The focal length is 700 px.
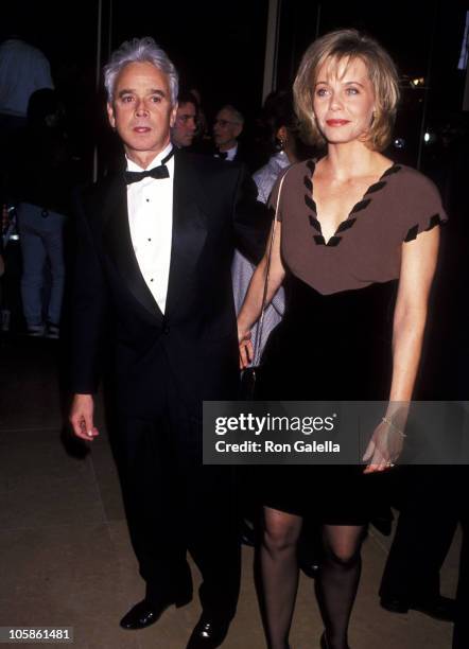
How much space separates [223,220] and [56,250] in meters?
3.88

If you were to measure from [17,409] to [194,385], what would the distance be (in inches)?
104

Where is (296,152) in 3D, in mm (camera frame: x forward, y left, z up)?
(3090, -273, 758)

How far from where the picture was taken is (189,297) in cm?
219

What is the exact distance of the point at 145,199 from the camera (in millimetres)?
2219

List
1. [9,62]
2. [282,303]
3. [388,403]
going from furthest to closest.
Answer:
[9,62] > [282,303] > [388,403]

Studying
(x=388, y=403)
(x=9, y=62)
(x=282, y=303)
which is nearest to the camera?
(x=388, y=403)

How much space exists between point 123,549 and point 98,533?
171 mm

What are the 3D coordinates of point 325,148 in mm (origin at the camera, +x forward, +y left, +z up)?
(2270, -293, 567)

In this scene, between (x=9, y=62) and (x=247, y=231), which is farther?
(x=9, y=62)

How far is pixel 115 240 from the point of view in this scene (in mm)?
2205

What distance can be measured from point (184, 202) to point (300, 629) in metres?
1.58

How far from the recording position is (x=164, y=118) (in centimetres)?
221

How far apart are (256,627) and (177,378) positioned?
102 cm

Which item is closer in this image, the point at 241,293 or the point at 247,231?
the point at 247,231

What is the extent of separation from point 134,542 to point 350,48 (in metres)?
1.78

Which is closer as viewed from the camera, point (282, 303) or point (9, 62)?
point (282, 303)

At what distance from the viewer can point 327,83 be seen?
195cm

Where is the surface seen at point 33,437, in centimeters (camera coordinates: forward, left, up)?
(412, 118, -66)

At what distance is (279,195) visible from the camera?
2.15m

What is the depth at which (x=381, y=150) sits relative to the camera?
2.02m

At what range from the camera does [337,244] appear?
1.95 meters

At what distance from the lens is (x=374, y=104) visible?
6.38 feet
